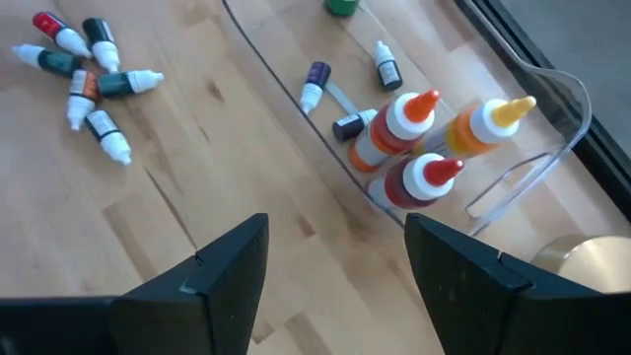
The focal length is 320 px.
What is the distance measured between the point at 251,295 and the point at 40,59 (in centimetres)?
29.1

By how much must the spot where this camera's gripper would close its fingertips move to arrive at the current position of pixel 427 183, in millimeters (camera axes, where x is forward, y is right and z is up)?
(80, 56, 15)

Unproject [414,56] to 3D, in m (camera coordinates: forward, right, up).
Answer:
(0.329, 0.103, 0.124)

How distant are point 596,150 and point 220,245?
396 millimetres

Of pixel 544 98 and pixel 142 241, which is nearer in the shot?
pixel 142 241

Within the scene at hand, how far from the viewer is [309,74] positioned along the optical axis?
0.293 meters

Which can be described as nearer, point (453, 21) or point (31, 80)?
point (31, 80)

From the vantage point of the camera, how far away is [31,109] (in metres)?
0.258

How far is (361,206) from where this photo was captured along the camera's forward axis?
286 mm

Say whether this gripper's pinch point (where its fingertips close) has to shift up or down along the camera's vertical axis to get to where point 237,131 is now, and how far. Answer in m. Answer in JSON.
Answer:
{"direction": "up", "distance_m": 0.059}

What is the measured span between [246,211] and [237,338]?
20.1 cm

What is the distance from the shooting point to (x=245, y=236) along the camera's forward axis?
86 mm

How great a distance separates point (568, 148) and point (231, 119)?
0.343 metres

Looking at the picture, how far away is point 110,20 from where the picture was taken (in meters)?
0.285

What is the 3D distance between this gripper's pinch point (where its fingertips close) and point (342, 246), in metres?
0.172

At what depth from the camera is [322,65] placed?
0.965 ft

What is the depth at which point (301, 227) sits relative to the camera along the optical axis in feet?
0.898

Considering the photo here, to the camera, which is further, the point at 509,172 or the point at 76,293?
the point at 509,172

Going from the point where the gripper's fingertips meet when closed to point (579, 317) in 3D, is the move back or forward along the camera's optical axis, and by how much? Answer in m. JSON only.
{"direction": "back", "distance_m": 0.061}

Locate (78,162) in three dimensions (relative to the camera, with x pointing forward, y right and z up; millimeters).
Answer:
(256, -190, 12)

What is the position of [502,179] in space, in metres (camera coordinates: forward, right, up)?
(0.316, 0.186, -0.003)

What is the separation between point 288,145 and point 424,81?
0.156 metres

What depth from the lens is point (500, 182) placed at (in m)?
0.314

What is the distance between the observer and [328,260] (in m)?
0.271

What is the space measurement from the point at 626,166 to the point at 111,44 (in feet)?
1.642
